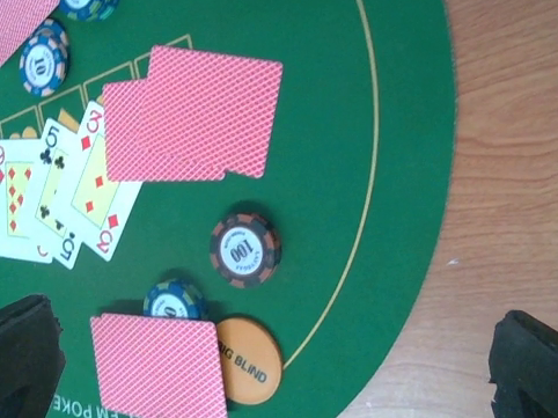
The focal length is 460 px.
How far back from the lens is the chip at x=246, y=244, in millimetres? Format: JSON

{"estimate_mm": 244}

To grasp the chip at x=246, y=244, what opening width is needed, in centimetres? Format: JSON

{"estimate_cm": 4.0}

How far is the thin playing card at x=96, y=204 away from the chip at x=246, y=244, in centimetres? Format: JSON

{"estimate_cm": 11.8}

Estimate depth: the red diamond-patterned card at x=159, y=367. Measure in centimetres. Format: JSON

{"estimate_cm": 27.3}

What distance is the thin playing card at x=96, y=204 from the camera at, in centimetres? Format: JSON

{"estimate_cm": 29.9}

